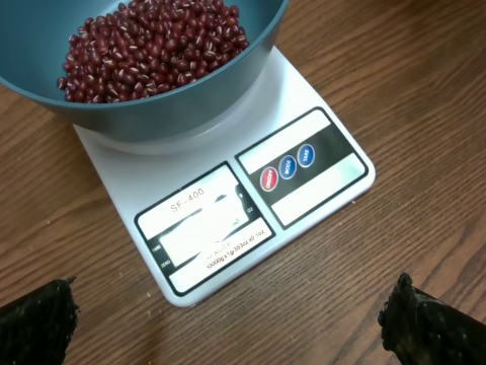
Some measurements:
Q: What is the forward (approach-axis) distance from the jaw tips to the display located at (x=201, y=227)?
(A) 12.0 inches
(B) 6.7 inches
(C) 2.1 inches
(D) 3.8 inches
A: D
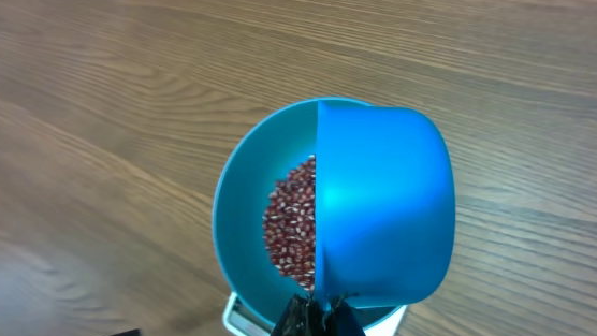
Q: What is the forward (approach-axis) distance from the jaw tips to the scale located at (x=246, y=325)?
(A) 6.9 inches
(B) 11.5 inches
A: A
